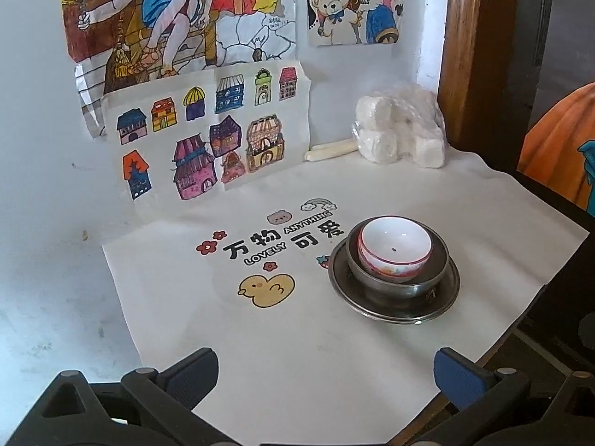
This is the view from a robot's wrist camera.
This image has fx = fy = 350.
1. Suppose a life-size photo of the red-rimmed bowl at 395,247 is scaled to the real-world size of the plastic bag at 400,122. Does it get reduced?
no
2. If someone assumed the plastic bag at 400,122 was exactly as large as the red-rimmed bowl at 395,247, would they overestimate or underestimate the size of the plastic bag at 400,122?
underestimate
